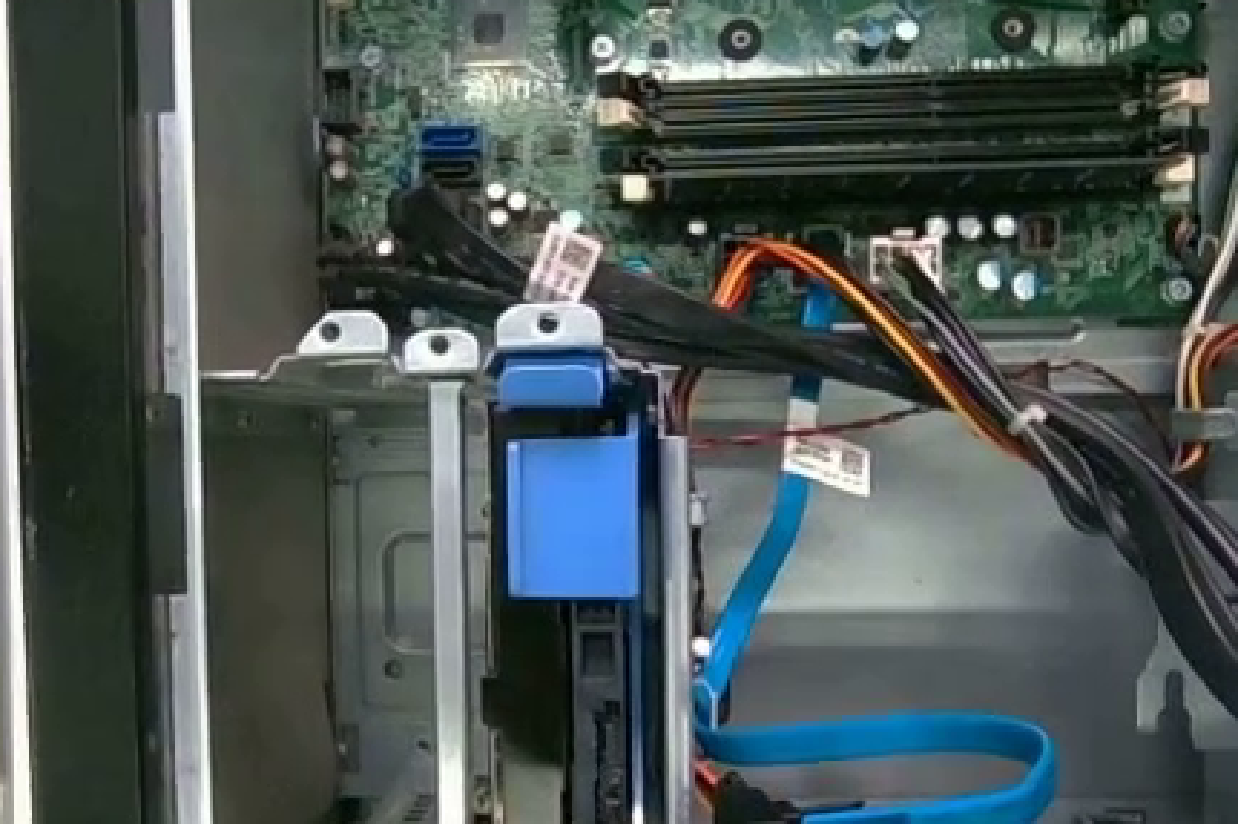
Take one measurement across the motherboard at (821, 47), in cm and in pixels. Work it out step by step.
Actual size ~ 24.8 cm
Edges: (326, 47), (1202, 47)
Apparent size = 1202 - 326 = 876 px
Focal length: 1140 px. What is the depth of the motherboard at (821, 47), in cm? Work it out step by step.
Distance from the camera = focal length * actual size / apparent size = 1140 * 24.8 / 876 = 32.3 cm
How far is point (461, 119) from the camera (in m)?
0.330
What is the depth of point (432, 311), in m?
0.309
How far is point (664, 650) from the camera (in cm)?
19.9
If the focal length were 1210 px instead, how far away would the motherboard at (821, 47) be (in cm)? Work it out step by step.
Distance from the camera = focal length * actual size / apparent size = 1210 * 24.8 / 876 = 34.3 cm
